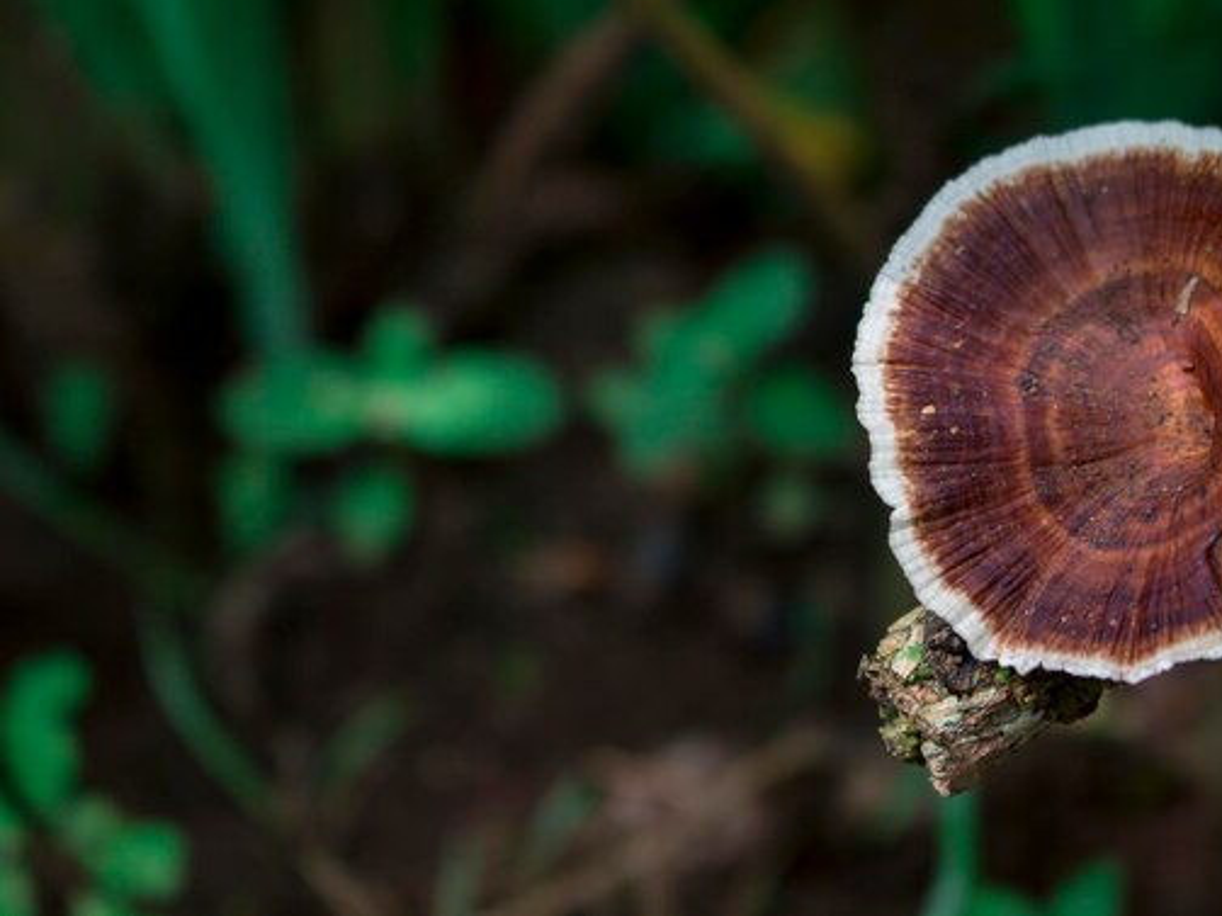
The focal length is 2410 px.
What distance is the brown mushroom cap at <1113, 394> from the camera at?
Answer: 30.7 cm
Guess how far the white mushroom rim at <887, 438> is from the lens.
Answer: 30.4 cm
